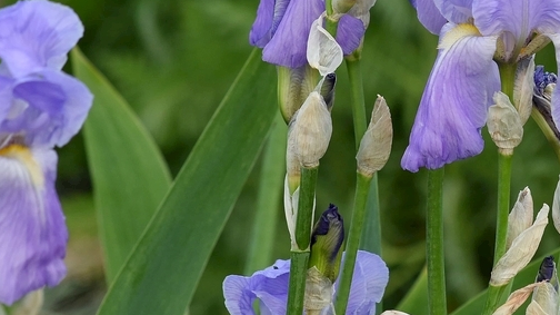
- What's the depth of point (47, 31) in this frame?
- 54.0 cm
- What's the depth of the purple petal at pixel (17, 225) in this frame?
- 50.8 cm
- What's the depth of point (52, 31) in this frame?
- 54.1 cm
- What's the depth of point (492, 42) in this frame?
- 51.4 cm
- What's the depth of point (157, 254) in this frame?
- 64.0 cm
